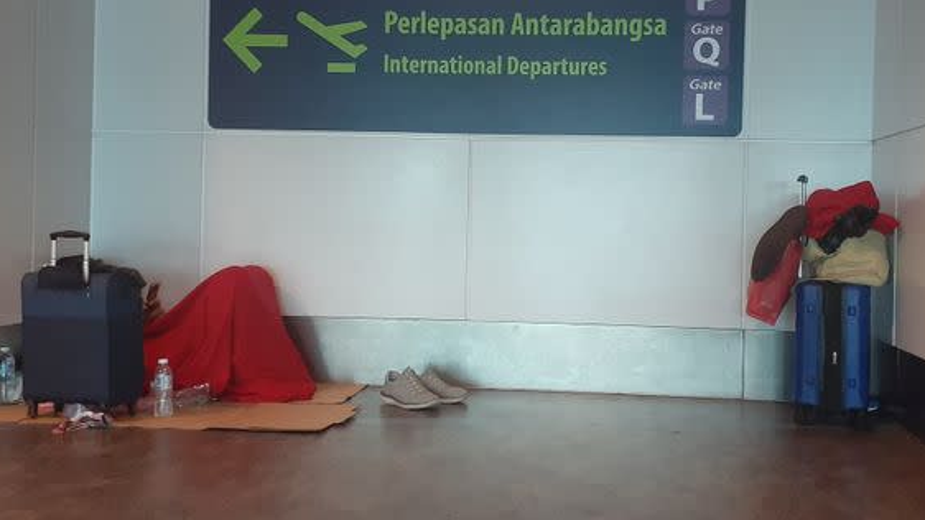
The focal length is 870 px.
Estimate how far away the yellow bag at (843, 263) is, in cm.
392.2
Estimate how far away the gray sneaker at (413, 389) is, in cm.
413.3
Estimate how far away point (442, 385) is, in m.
4.29
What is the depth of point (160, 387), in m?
3.92
